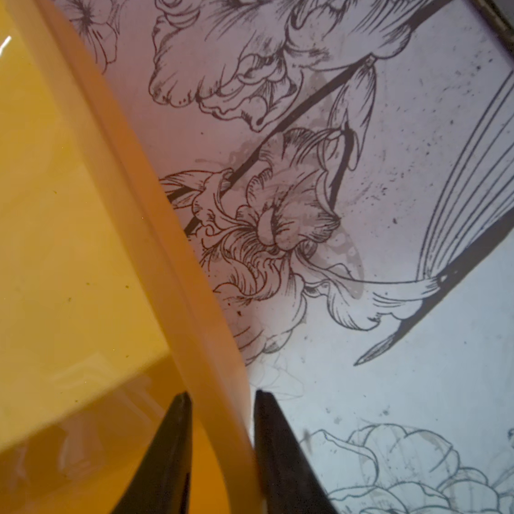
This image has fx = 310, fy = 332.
How far in the gripper's pointing direction does the yellow tray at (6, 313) lie beyond the fingertips? [m]
=> 0.07 m
The gripper must shift which way to line up with the yellow tray, left or right?
=> left
